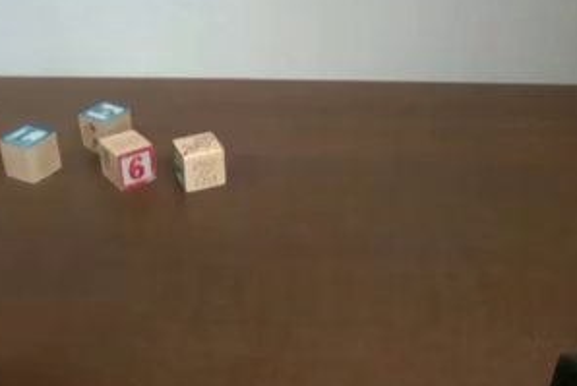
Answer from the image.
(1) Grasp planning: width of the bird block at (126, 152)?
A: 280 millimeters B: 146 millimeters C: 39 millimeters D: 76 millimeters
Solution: C
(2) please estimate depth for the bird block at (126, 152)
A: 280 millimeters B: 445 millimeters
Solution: B
